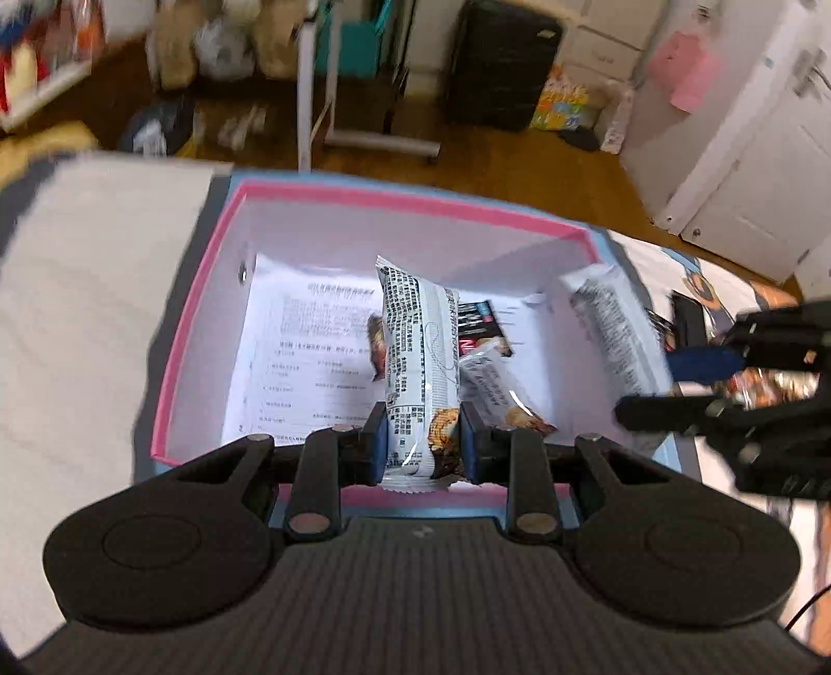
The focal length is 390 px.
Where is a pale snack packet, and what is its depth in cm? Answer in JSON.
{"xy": [419, 310], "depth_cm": 15.7}
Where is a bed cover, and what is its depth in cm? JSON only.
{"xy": [102, 238], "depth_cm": 31.7}
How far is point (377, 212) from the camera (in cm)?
27.4
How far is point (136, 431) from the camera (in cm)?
23.8
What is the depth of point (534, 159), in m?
1.300
